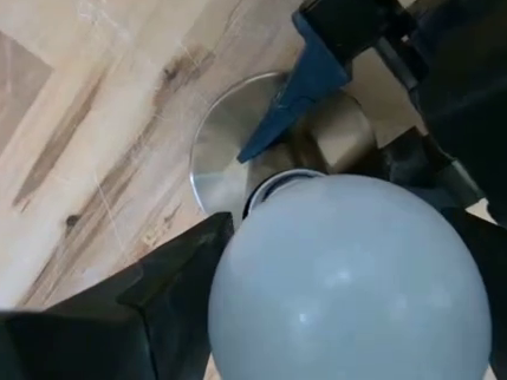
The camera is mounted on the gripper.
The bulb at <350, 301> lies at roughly 6.7 cm from the camera.
